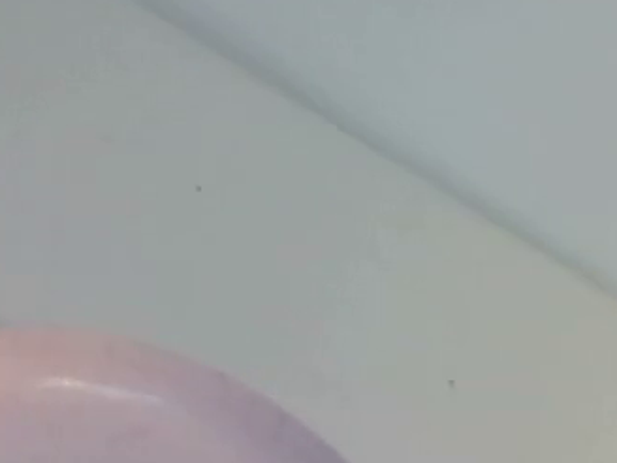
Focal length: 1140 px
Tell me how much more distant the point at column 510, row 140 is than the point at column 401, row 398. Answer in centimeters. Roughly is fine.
around 28 centimetres
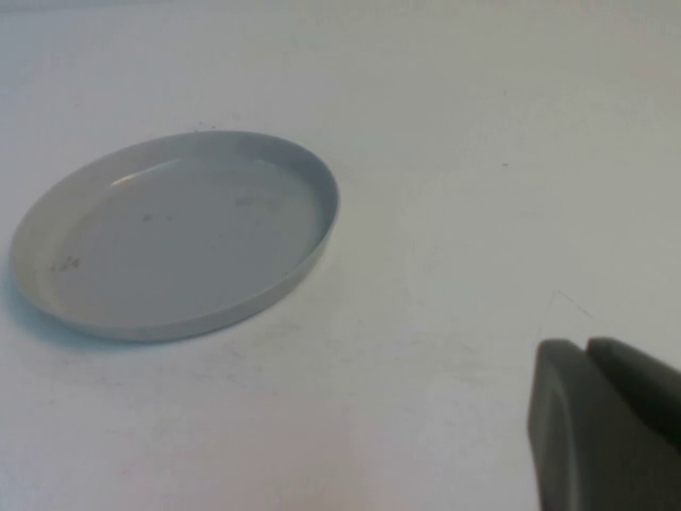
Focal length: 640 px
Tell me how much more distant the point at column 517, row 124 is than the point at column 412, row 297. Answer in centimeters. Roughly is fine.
around 12 centimetres
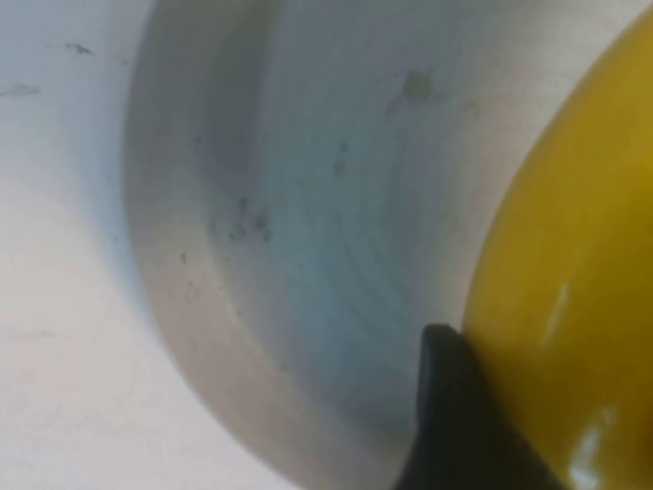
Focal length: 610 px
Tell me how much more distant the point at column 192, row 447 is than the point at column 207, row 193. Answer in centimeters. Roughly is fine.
around 3 centimetres
